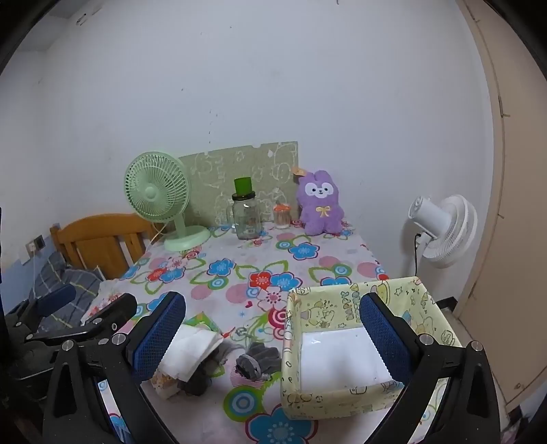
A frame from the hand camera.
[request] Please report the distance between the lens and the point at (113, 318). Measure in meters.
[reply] Its depth is about 0.102 meters.
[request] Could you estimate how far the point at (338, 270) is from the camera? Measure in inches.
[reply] The point at (338, 270) sits about 17.9 inches away.
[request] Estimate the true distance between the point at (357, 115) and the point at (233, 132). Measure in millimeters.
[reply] The distance is about 436 millimeters.
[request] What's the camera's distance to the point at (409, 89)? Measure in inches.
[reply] 21.0 inches or so.
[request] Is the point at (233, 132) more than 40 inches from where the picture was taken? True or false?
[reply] False.
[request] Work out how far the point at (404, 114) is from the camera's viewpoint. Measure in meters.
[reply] Around 0.583 meters.
